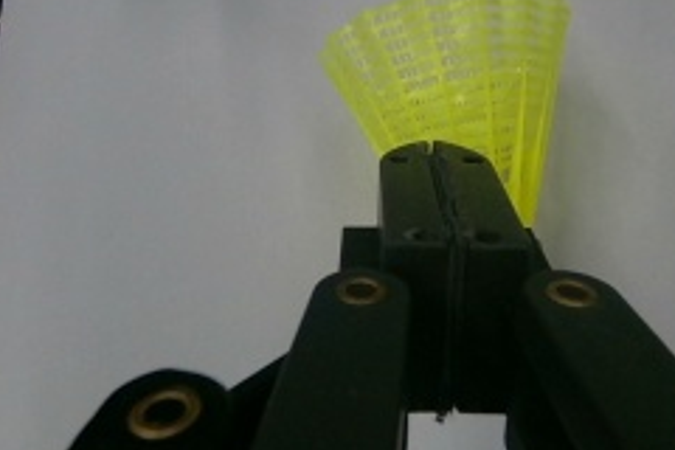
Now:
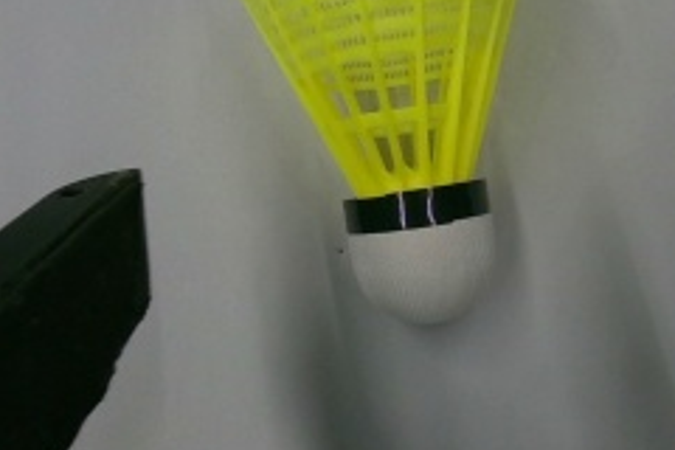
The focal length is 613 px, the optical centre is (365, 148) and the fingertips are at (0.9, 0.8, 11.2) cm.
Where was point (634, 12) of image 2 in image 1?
[641, 117]
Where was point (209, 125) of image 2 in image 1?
[314, 211]
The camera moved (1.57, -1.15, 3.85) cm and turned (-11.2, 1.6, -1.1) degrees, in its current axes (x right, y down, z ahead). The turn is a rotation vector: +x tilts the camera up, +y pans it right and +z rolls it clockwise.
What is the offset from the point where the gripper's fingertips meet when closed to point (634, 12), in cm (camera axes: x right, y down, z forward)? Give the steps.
Same point in image 1: (641, 117)
Lens distortion: small
Corrected for the turn = (641, 117) rotated by (11.2, -1.6, 1.1) degrees = (630, 1)
Disparity in y = 1 - 12 = -11 px
Pixels from centre = 1 - 148 = -147 px
Depth = (focal length * move down - pixels from centre * move ahead) / disparity = (613 * (-1.15) - (-147) * 3.85) / (-11) = (-704.95 - (-565.95)) / (-11) = -139 / (-11) = 12.6 cm
Right of the camera = (x - centre x) * depth / focal length = (634 - 365) * 12.6 / 613 = 5.5 cm
Down from the camera = (y - centre y) * depth / focal length = (12 - 148) * 12.6 / 613 = -2.8 cm
From the fingertips = (right, down, depth) - fingertips = (5.5, -2.8, 12.6) - (0.9, 0.8, 11.2) = (4.6, -3.6, 1.4) cm
Would the fingertips close on that exact spot? no
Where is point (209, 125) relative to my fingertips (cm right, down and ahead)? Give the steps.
Same point in image 1: (314, 211)
Lens distortion: small
Corrected for the turn = (314, 211) rotated by (11.2, -1.6, 1.1) degrees = (297, 90)
Disparity in x = 297 - 209 = 88 px
Pixels from centre = 297 - 365 = -68 px
Depth = (focal length * move right - pixels from centre * move ahead) / disparity = (613 * 1.57 - (-68) * 3.85) / 88 = (962.41 - (-261.8)) / 88 = 1224.21 / 88 = 13.9 cm
Right of the camera = (x - centre x) * depth / focal length = (209 - 365) * 13.9 / 613 = -3.5 cm
Down from the camera = (y - centre y) * depth / focal length = (125 - 148) * 13.9 / 613 = -0.5 cm
From the fingertips = (right, down, depth) - fingertips = (-3.5, -0.5, 13.9) - (0.9, 0.8, 11.2) = (-4.4, -1.3, 2.7) cm
Would the fingertips close on that exact spot? no
